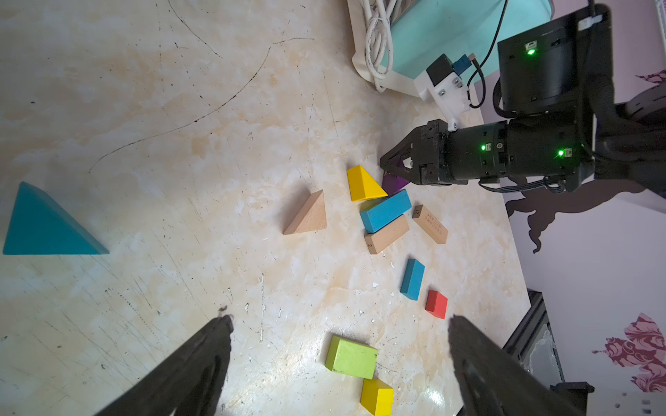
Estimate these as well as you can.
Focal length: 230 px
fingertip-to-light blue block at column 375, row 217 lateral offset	Right 5.5 cm.
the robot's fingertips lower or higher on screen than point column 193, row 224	Lower.
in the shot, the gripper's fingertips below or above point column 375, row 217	Below.
